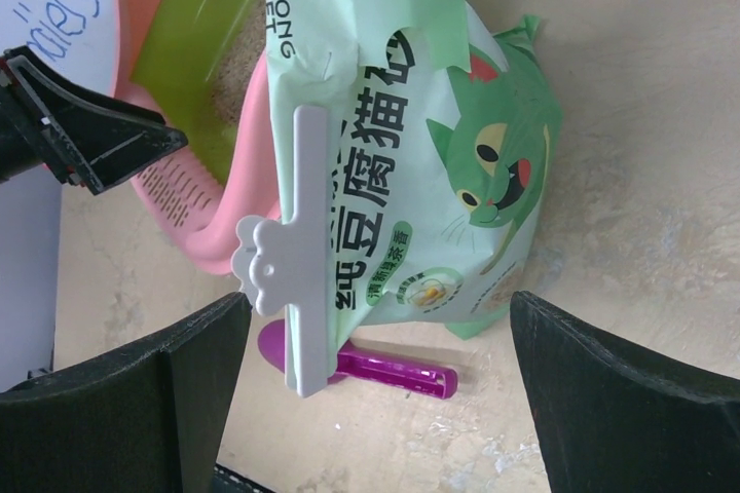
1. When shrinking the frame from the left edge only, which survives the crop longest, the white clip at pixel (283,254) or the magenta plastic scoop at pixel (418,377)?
the magenta plastic scoop
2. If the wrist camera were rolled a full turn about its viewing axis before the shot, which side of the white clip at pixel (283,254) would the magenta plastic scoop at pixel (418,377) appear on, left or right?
right
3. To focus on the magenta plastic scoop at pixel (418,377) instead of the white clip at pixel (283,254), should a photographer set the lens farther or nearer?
farther
